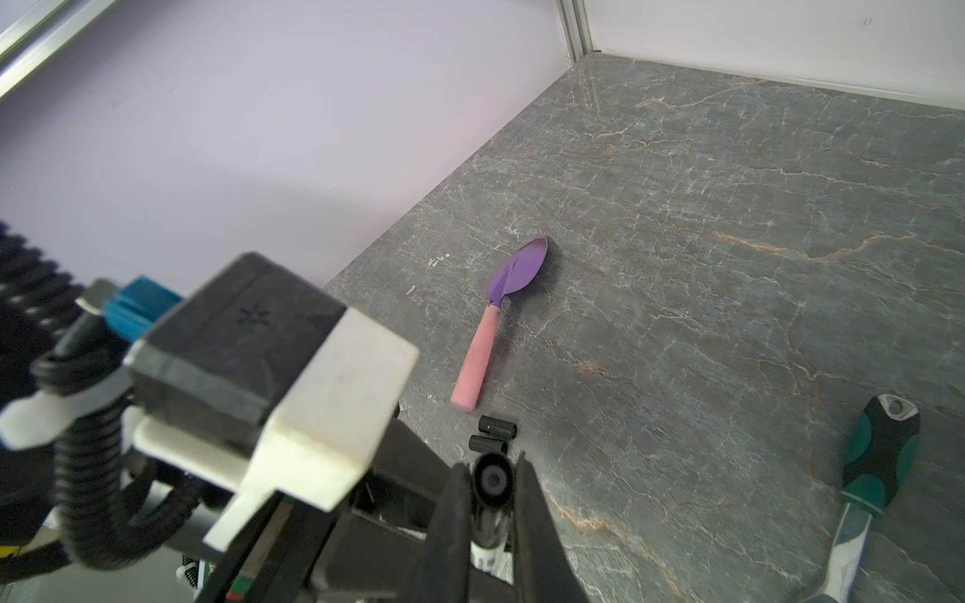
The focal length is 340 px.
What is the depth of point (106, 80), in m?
0.379
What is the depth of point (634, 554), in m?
0.223
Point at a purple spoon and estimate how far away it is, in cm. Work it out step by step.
Position in the image: (517, 273)
Opposite edges: (454, 404), (530, 241)
Span in the image = √((530 − 454)² + (404 − 241)²) = 180 px
Physical span ≈ 18.8 cm
Distance = focal length × physical span / span in the image = 340 × 18.8 / 180 = 35.5 cm
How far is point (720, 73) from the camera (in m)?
0.405
